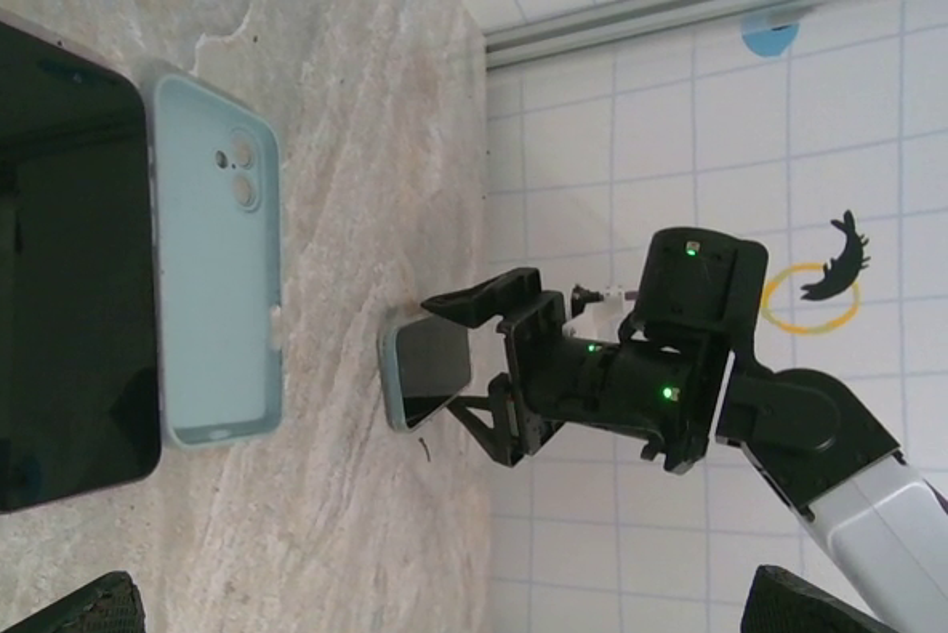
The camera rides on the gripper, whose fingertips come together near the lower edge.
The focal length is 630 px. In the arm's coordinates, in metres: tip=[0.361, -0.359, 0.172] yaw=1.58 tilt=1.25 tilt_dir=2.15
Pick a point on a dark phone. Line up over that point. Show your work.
Dark phone: at (44, 257)
Where the gripper would land: left of the picture
Error right in the picture ≈ 0.043 m
Error up in the picture ≈ 0.081 m
Picture right, in the arm's axes = (cos(yaw), sin(yaw)) = (cos(1.58), sin(1.58)) = (-0.009, 1.000)
Picture up, in the arm's axes = (-sin(yaw), cos(yaw)) = (-1.000, -0.009)
Move = error right × picture right + error up × picture up = 0.043 × (-0.009, 1.000) + 0.081 × (-1.000, -0.009) = (-0.081, 0.042) m
New position = tip + move = (0.361, -0.359) + (-0.081, 0.042) = (0.280, -0.317) m
Distance to move = √((-0.081)² + 0.042²) = 0.091 m
Lined up to begin with (within 0.02 m)? 0.091 ≥ 0.02, so no
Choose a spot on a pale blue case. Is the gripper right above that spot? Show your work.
Pale blue case: at (220, 274)
Where the gripper would land: left of the picture
Error right in the picture ≈ 0.131 m
Error up in the picture ≈ 0.095 m
Picture right, in the arm's axes = (cos(yaw), sin(yaw)) = (cos(1.58), sin(1.58)) = (-0.009, 1.000)
Picture up, in the arm's axes = (-sin(yaw), cos(yaw)) = (-1.000, -0.009)
Move = error right × picture right + error up × picture up = 0.131 × (-0.009, 1.000) + 0.095 × (-1.000, -0.009) = (-0.096, 0.130) m
New position = tip + move = (0.361, -0.359) + (-0.096, 0.130) = (0.265, -0.229) m
Distance to move = √((-0.096)² + 0.130²) = 0.162 m
Lined up (within 0.02 m)? 0.162 ≥ 0.02, so no
